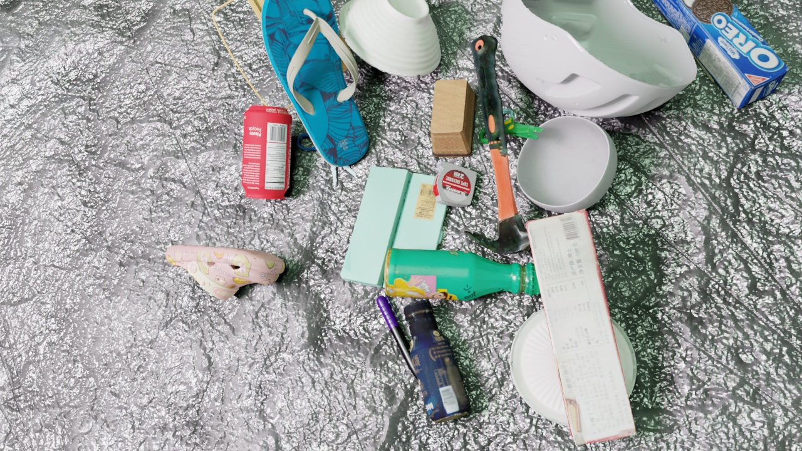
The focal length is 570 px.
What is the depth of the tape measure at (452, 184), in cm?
85.0
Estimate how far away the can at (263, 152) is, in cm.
91.3
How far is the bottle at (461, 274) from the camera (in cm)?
78.8
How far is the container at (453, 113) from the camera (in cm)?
87.9
